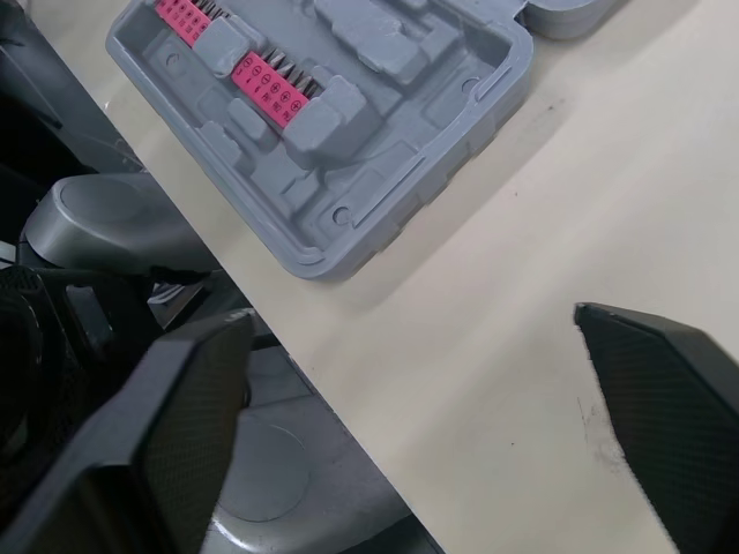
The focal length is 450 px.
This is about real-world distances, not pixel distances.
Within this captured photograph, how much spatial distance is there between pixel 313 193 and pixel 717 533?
6.30 inches

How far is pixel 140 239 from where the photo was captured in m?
0.346

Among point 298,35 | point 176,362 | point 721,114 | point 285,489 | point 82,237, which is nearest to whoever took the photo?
point 176,362

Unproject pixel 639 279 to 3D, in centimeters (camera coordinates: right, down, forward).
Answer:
(8.8, 0.0, 14.8)

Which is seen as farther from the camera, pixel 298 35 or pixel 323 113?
pixel 298 35

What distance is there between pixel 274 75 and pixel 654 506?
0.647 ft

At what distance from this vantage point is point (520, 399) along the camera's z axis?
0.501ft

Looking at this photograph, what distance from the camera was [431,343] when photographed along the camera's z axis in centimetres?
16.7

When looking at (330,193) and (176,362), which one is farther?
(330,193)

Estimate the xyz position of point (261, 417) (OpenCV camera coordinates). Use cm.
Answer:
(-6.5, 8.2, 27.2)

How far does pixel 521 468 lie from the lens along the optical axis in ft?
0.485

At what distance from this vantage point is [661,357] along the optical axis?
0.071 meters

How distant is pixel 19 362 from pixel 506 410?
0.734ft

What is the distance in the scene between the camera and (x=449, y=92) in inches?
6.86

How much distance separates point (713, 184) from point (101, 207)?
369mm

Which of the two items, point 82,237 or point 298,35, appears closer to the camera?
point 298,35

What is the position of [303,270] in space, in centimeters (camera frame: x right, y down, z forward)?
(-2.5, -0.3, 17.2)

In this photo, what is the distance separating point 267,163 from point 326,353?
8.6 cm

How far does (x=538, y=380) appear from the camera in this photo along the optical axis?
15.2 cm

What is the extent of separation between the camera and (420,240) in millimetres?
177

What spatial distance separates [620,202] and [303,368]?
5.19 inches

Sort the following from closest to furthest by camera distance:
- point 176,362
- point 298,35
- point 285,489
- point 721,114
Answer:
point 176,362 < point 721,114 < point 298,35 < point 285,489

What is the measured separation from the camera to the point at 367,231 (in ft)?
0.532
